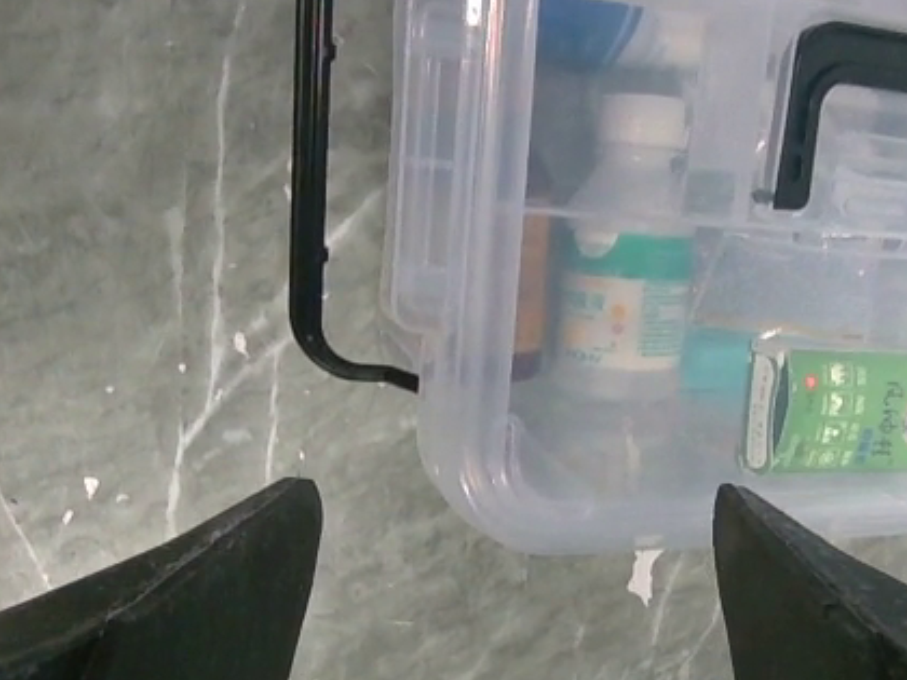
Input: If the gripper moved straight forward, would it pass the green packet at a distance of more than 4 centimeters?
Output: Yes
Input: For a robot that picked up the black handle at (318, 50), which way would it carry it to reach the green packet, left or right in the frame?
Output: Right
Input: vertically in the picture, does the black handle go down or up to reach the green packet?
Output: Down
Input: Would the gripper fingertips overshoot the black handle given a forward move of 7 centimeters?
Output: No
